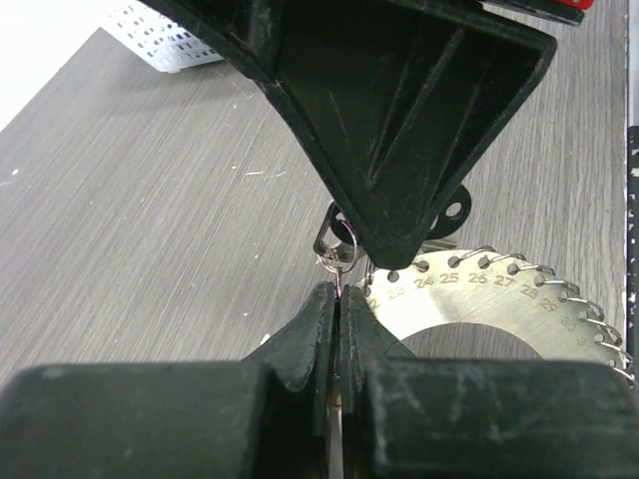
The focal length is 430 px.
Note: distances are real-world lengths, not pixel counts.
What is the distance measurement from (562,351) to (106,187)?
411 millimetres

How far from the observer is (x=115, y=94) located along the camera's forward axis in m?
0.534

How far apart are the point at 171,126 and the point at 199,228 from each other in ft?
0.514

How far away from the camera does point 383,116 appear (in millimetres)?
107

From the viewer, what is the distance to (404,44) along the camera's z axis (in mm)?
97

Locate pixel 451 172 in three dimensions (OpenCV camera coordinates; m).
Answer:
(0.037, -0.019, 0.118)

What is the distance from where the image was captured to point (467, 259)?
0.161 meters

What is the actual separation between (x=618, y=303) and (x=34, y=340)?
15.54 inches

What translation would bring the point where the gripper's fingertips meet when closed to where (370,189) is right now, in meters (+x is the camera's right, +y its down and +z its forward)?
(0.008, -0.033, -0.031)

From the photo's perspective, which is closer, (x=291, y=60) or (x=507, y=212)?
(x=291, y=60)

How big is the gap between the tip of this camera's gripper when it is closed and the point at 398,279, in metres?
0.029

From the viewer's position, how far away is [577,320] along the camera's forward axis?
0.515 ft

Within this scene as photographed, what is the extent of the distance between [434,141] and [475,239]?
160mm

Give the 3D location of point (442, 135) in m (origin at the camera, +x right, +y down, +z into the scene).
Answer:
(0.033, -0.027, 0.112)

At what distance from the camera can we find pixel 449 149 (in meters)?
0.115

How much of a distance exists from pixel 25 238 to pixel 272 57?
0.435m

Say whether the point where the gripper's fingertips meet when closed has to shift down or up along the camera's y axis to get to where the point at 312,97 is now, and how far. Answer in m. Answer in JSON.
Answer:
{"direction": "up", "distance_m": 0.051}

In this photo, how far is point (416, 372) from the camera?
3.3cm

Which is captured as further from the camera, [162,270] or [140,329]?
[162,270]

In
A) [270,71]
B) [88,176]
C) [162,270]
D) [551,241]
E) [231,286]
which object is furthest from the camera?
[88,176]

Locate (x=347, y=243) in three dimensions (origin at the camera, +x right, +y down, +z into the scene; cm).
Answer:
(1.0, 0.2, 14.3)

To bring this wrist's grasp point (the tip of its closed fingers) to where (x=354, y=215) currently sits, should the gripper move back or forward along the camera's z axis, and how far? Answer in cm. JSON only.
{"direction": "back", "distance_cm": 2.7}

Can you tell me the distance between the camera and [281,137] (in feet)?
1.238

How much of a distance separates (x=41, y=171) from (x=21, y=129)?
0.413ft

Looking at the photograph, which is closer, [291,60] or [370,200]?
[291,60]

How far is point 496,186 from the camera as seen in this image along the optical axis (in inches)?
10.74

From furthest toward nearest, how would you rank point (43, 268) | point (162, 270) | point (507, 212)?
point (43, 268), point (162, 270), point (507, 212)
